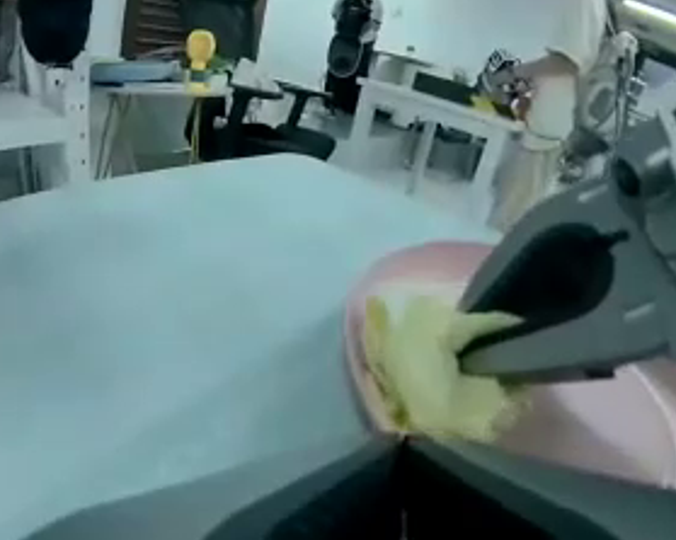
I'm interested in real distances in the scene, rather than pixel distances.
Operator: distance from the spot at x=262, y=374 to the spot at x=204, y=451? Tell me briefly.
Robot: Looks like 4.9 centimetres.
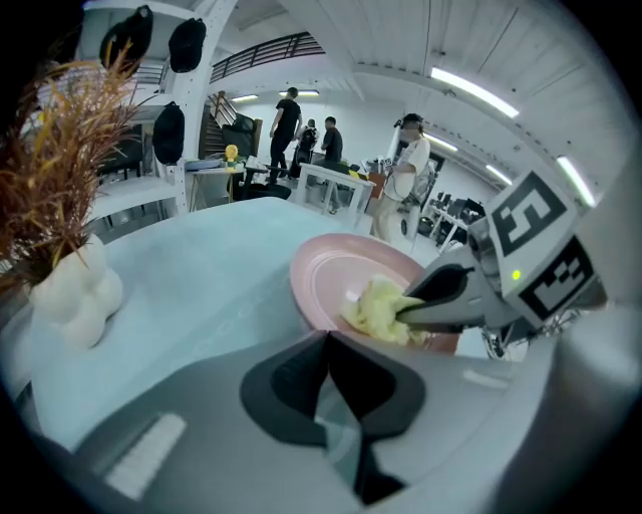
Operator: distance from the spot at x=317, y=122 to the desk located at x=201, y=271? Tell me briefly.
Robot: Looks like 456.9 centimetres.
